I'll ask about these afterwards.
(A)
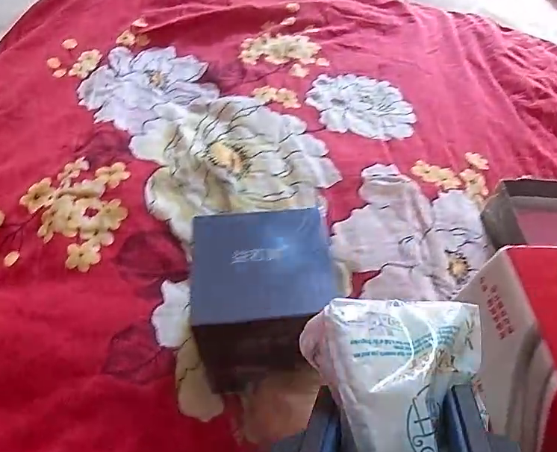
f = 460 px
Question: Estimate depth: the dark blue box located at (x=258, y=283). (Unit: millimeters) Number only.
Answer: 224

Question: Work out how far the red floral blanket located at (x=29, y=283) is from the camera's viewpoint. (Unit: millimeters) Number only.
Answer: 277

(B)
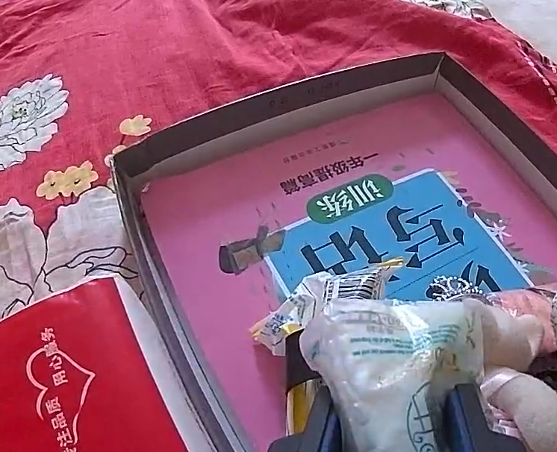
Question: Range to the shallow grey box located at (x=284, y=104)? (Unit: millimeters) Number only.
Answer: 271

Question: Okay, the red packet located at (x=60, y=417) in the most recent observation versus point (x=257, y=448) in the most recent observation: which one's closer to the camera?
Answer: red packet located at (x=60, y=417) in the most recent observation

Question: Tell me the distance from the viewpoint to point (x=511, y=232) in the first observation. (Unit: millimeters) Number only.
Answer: 316

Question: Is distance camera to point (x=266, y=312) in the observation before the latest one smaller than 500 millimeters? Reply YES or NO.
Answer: YES

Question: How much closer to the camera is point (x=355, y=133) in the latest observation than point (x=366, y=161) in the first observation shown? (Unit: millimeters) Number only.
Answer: 95

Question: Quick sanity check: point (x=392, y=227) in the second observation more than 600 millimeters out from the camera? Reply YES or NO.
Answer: NO

